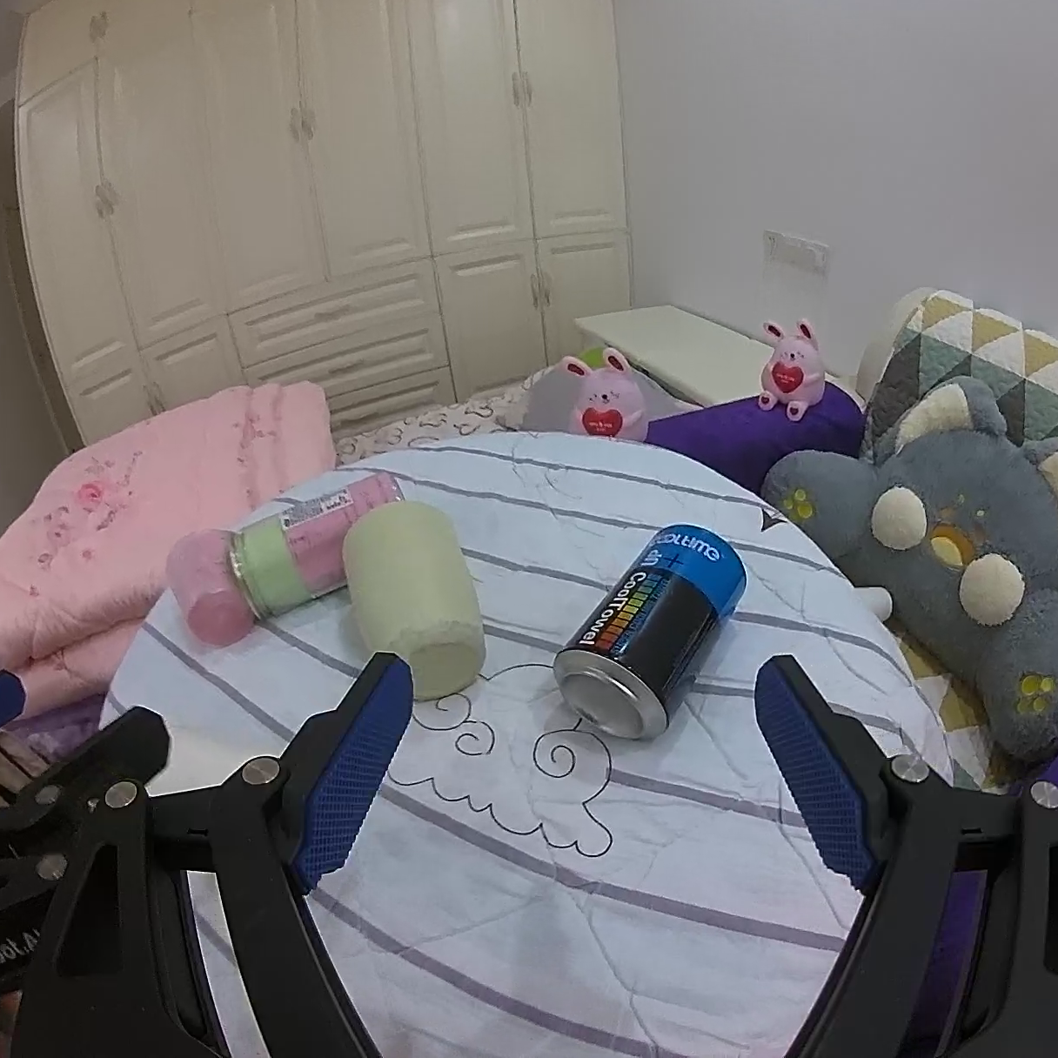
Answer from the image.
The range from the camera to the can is 247 mm.
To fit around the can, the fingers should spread 56 mm.
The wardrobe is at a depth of 1417 mm.
